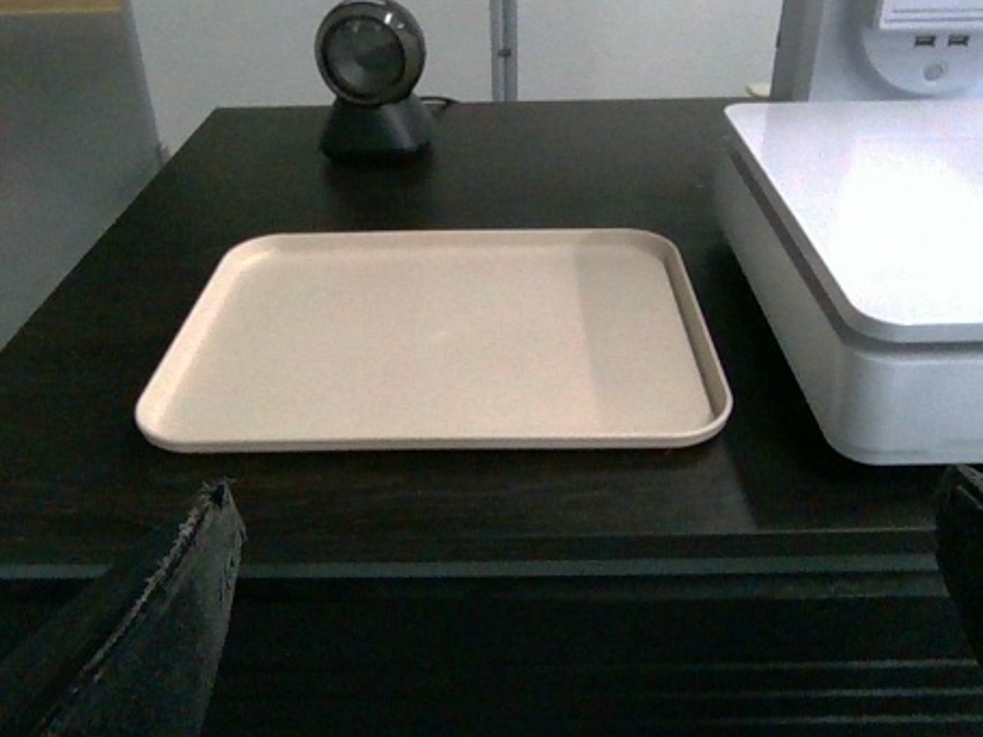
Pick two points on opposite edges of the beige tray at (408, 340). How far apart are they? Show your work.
True size ~ 30.4 cm
Endpoints: (172, 343), (707, 337)
Size in the image = sqrt((707 - 172)**2 + (343 - 337)**2) = 535 px
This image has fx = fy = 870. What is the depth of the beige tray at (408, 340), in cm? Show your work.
Depth = focal length * true size / size in the image = 870 * 30.4 / 535 = 49.4 cm
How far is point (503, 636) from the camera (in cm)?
39.4
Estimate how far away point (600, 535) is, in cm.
38.0
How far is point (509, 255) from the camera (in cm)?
59.4
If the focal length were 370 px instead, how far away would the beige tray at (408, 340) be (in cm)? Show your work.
Depth = focal length * true size / size in the image = 370 * 30.4 / 535 = 21.0 cm
